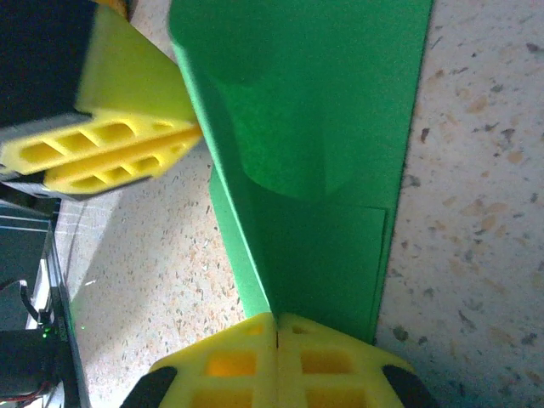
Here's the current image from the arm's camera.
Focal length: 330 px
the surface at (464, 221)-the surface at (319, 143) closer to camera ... surface at (464, 221)
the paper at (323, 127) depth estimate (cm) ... 10
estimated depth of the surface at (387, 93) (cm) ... 9
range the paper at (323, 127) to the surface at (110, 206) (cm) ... 25
